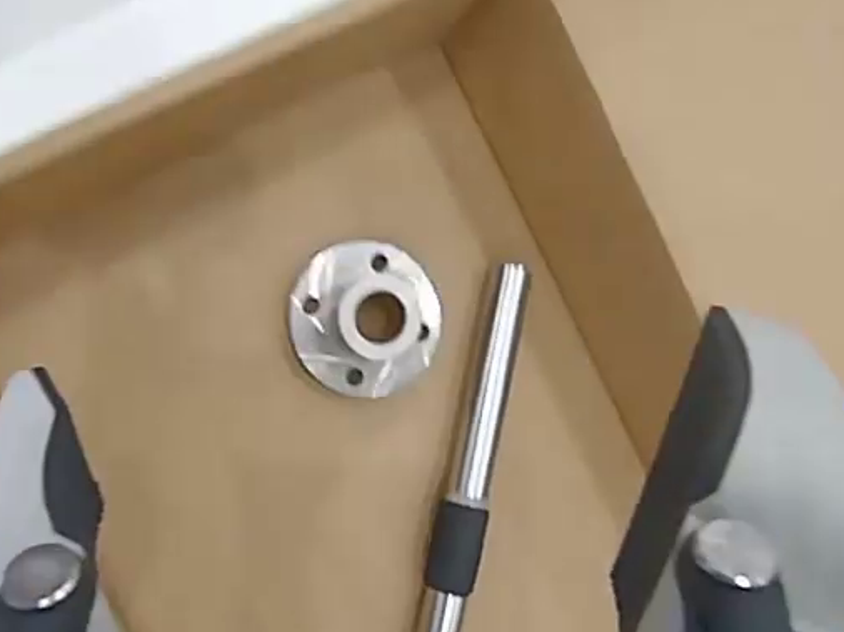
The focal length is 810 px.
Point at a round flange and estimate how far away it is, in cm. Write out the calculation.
Location: (366, 314)
Endpoints: (365, 239), (365, 397)
Size in the image = 397 − 239 = 158 px
Actual size ≈ 5.6 cm
Distance from the camera = focal length × actual size ÷ size in the image = 810 × 5.6 ÷ 158 = 28.7 cm
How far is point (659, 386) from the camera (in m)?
0.28
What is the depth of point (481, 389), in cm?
29.5
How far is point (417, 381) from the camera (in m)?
0.30
